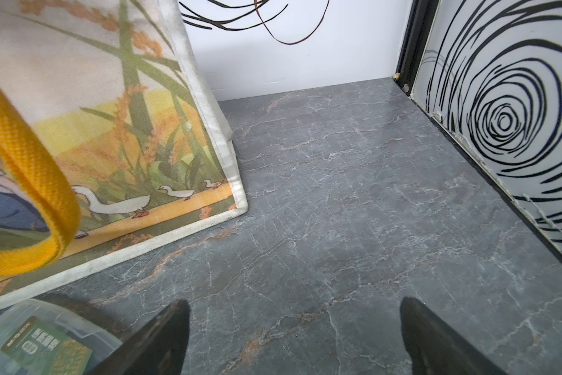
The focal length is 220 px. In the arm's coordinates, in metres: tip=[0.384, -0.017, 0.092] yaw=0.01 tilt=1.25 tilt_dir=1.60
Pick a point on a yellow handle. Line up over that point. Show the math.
Yellow handle: at (56, 208)
Where the gripper would land: (302, 351)
Offset right in the image ~ -0.131 m
Offset up in the image ~ 0.042 m
Image right, in the arm's axes = (cos(yaw), sin(yaw)) = (cos(0.01), sin(0.01)) = (1.000, 0.010)
Image up, in the arm's axes = (-sin(yaw), cos(yaw)) = (-0.010, 1.000)
Move = offset right * image right + offset up * image up = -0.131 * (1.000, 0.010) + 0.042 * (-0.010, 1.000) = (-0.131, 0.041) m
Goal = tip + move = (0.384, -0.017) + (-0.131, 0.041) = (0.253, 0.024) m
Distance to move = sqrt((-0.131)**2 + 0.041**2) = 0.137 m
Already lined up (within 0.02 m)? 0.137 >= 0.02, so no
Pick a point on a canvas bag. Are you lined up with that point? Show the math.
Canvas bag: at (112, 151)
Where the gripper would land: (302, 351)
Offset right in the image ~ -0.136 m
Offset up in the image ~ 0.097 m
Image right, in the arm's axes = (cos(yaw), sin(yaw)) = (cos(0.01), sin(0.01)) = (1.000, 0.010)
Image up, in the arm's axes = (-sin(yaw), cos(yaw)) = (-0.010, 1.000)
Move = offset right * image right + offset up * image up = -0.136 * (1.000, 0.010) + 0.097 * (-0.010, 1.000) = (-0.137, 0.096) m
Goal = tip + move = (0.384, -0.017) + (-0.137, 0.096) = (0.247, 0.079) m
Distance to move = sqrt((-0.137)**2 + 0.096**2) = 0.167 m
Lined up (within 0.02 m)? 0.167 >= 0.02, so no
